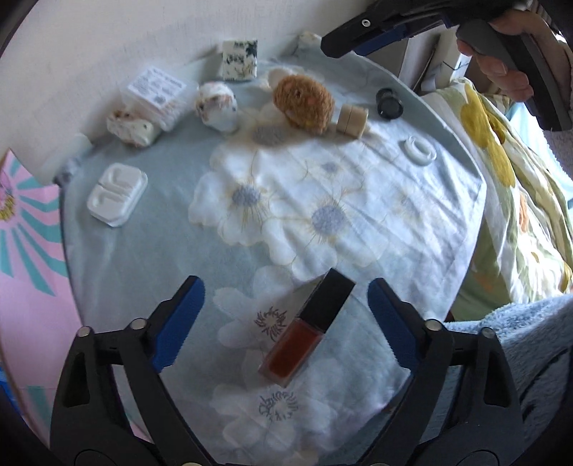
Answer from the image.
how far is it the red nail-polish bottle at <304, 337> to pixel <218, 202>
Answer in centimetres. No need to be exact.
13 centimetres

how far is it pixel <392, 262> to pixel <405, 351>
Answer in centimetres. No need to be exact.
12 centimetres

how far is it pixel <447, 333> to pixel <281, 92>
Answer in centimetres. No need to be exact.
26 centimetres

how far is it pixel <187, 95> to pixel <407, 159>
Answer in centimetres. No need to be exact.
27 centimetres

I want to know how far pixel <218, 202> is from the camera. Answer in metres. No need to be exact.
0.19 metres

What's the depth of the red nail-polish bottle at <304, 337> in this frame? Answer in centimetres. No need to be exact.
13 centimetres

